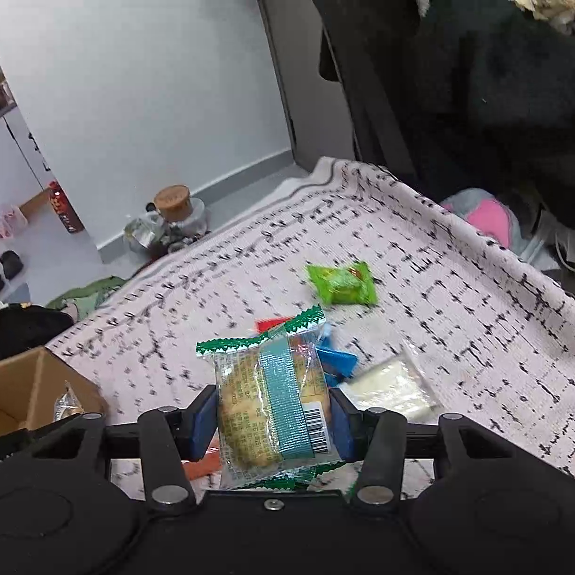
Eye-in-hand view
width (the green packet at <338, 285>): 32 mm
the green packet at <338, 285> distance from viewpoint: 294 mm
